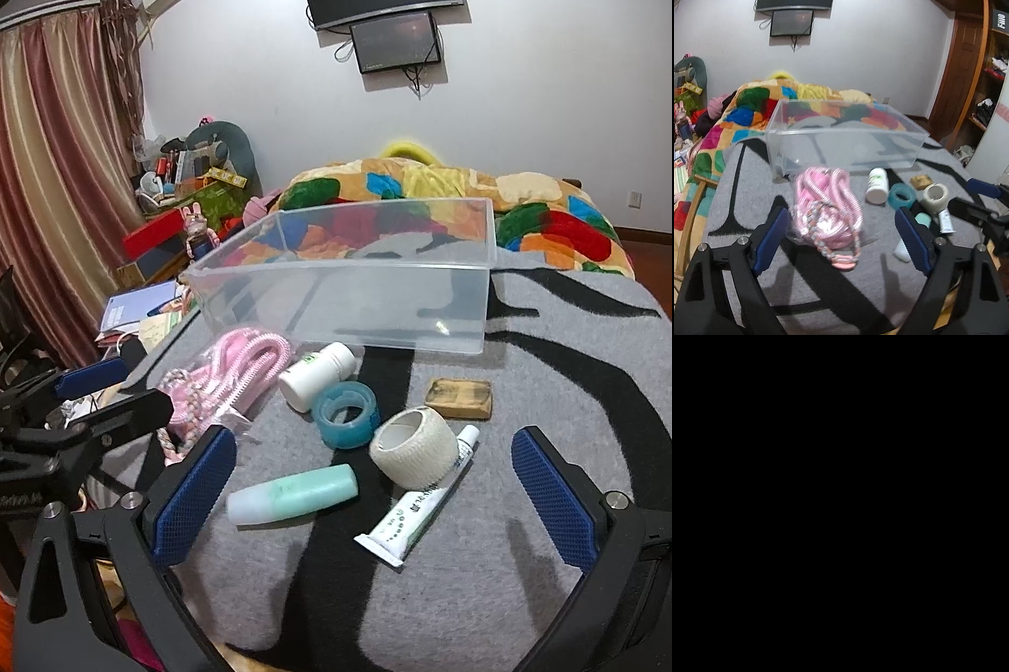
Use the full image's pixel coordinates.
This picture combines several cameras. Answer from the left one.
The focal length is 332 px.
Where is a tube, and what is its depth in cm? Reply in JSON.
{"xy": [422, 502], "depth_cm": 13.9}
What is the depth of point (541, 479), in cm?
8.4
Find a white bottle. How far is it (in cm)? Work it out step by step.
Pixel: (317, 374)
Opposite edges: (304, 355), (328, 387)
Size in pixels = sqrt((328 - 304)**2 + (387 - 355)**2) = 40 px
True size ~ 2.7 cm
Distance from the camera = focal length * true size / size in pixels = 332 * 2.7 / 40 = 22.4 cm
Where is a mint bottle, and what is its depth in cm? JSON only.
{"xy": [293, 497], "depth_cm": 14.9}
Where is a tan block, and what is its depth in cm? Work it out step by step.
Pixel: (459, 399)
Opposite edges: (424, 397), (492, 401)
Size in pixels = sqrt((492 - 424)**2 + (401 - 397)**2) = 68 px
True size ~ 4.0 cm
Distance from the camera = focal length * true size / size in pixels = 332 * 4.0 / 68 = 19.5 cm
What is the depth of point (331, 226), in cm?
36.2
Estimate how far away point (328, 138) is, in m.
1.552
